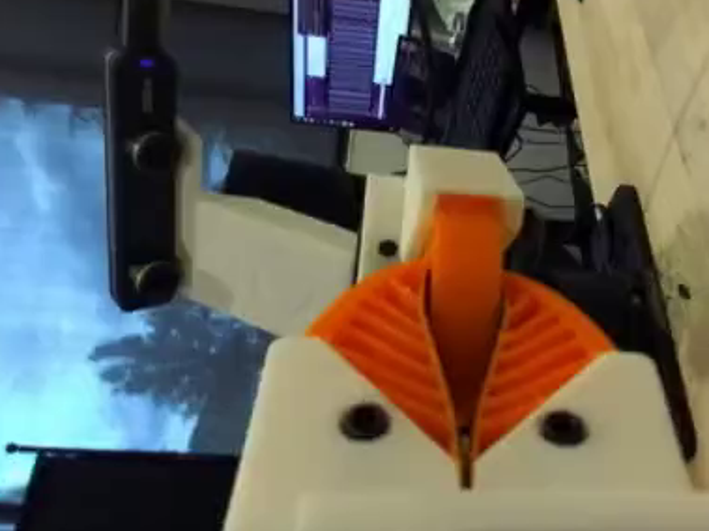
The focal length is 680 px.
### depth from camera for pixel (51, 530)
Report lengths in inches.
61.9 inches

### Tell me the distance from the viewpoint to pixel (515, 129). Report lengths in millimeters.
871 millimeters

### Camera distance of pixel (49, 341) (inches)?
92.4 inches

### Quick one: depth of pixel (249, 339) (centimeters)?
239.5 centimeters

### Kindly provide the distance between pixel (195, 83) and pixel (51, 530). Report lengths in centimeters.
178.0 centimeters

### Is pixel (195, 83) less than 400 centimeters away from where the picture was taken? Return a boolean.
True

